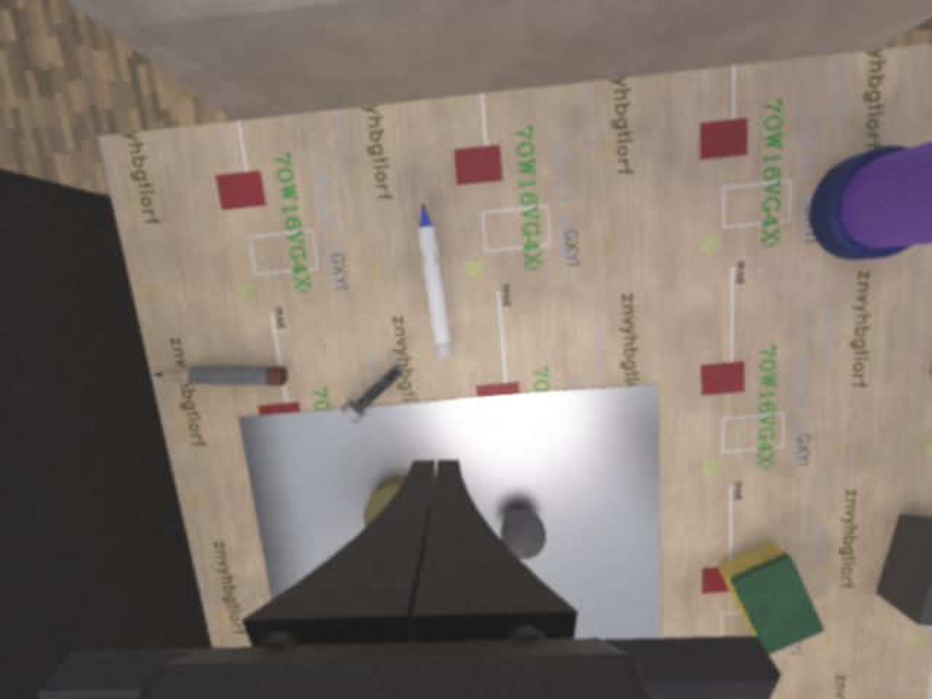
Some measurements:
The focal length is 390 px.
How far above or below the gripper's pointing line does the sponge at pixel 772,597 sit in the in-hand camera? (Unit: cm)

28.8cm down in the wrist view.

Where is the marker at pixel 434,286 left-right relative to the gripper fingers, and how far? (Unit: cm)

Probably 1.7cm left.

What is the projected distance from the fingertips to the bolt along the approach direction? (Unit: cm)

21.9cm or so.

